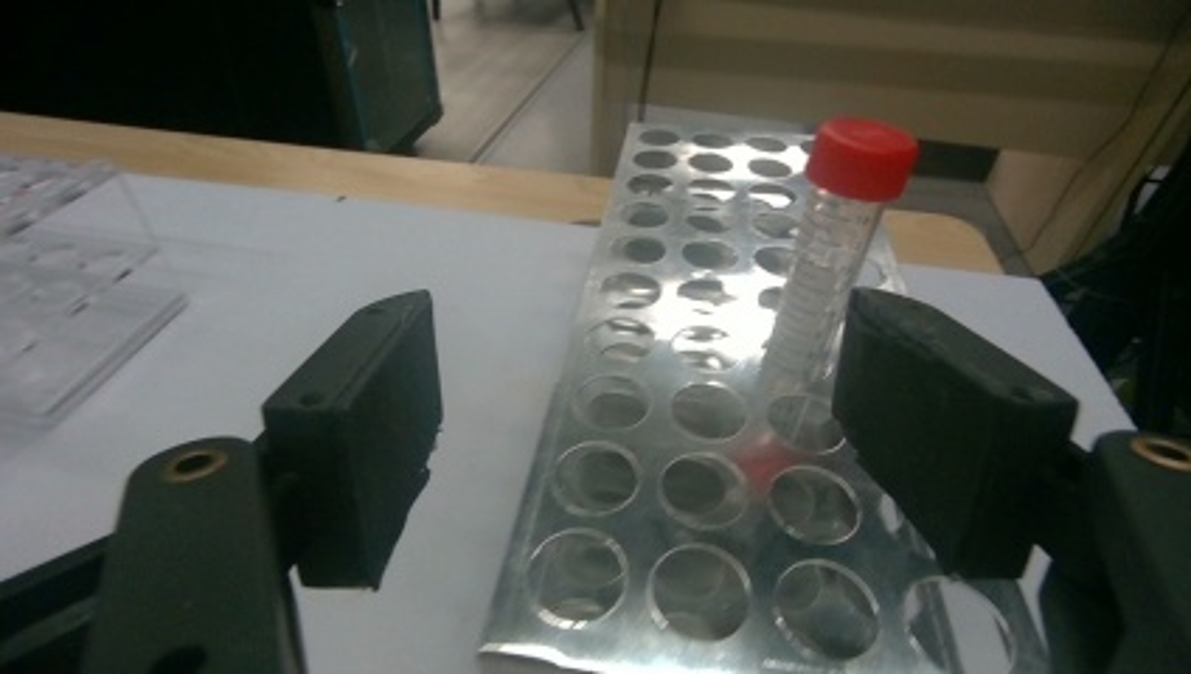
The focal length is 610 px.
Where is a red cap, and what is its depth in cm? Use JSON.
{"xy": [866, 153], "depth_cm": 12.3}
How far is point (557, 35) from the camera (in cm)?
303.2
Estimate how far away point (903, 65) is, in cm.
127.2
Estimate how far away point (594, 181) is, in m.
0.440
